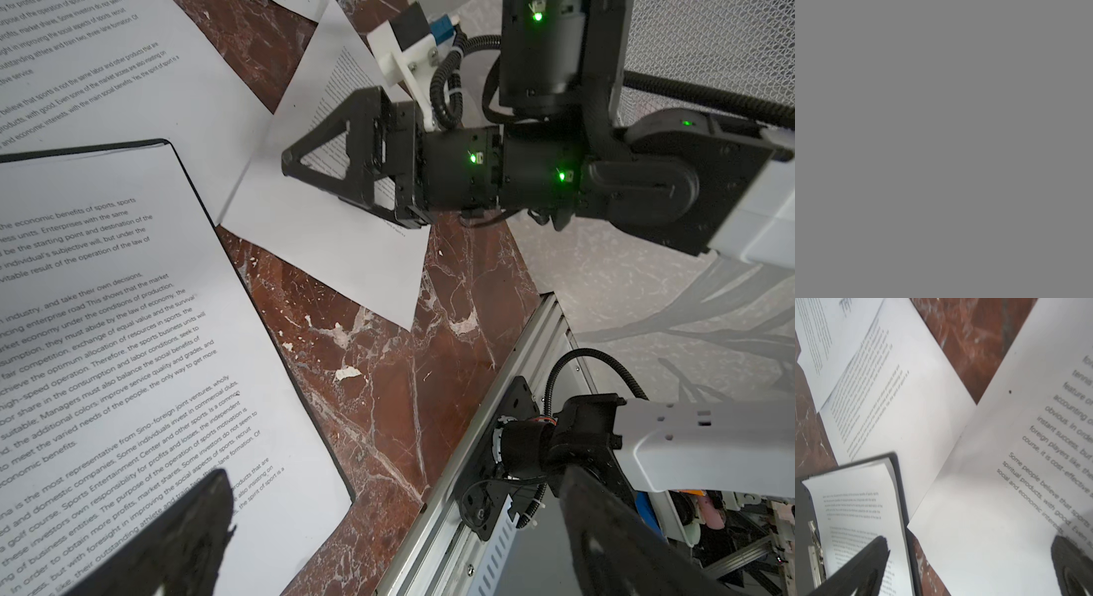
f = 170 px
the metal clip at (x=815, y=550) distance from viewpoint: 26.8 cm
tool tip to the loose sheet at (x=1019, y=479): 4.7 cm
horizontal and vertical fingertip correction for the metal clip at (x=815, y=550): 24.2 cm to the left and 17.0 cm down
